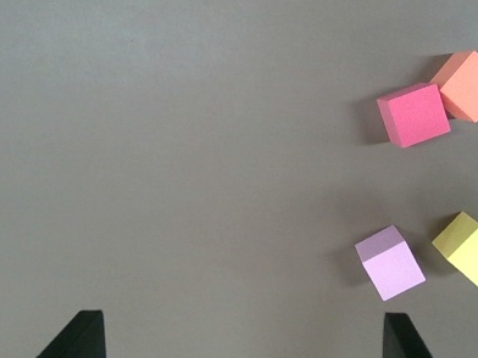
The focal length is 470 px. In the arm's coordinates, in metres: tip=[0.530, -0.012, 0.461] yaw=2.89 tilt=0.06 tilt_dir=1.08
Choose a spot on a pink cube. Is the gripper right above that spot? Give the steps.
Pink cube: at (413, 116)
Where the gripper would land: (270, 157)
Error right in the image: about 0.171 m
Error up in the image: about 0.054 m
Image right, in the arm's axes = (cos(yaw), sin(yaw)) = (cos(2.89), sin(2.89)) = (-0.969, 0.249)
Image up, in the arm's axes = (-sin(yaw), cos(yaw)) = (-0.249, -0.969)
Move = error right * image right + error up * image up = 0.171 * (-0.969, 0.249) + 0.054 * (-0.249, -0.969) = (-0.179, -0.010) m
New position = tip + move = (0.530, -0.012) + (-0.179, -0.010) = (0.351, -0.022) m
Distance to move = sqrt((-0.179)^2 + (-0.010)^2) = 0.179 m
Lined up (within 0.02 m)? 0.179 >= 0.02, so no
